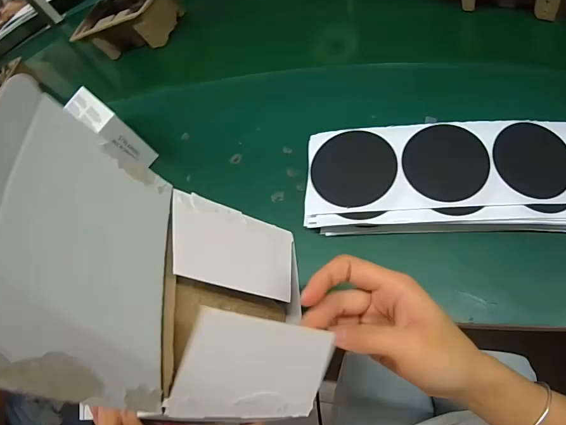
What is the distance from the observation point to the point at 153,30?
0.67m

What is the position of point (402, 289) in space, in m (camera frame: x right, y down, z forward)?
(0.073, 0.046, 0.227)

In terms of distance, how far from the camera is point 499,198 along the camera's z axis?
35.1cm

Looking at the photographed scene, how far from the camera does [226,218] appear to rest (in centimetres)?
27.1

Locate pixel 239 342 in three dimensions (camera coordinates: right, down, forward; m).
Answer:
(-0.023, 0.067, 0.194)

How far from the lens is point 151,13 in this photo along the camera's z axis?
65.0cm

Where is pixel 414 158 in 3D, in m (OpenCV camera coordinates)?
(0.138, -0.059, 0.397)

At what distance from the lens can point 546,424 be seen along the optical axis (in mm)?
230

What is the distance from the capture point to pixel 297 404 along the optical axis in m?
0.23

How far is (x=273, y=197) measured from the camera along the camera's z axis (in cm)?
47.1

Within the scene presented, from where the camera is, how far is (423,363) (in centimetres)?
20.0

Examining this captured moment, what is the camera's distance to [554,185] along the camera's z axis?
0.33m
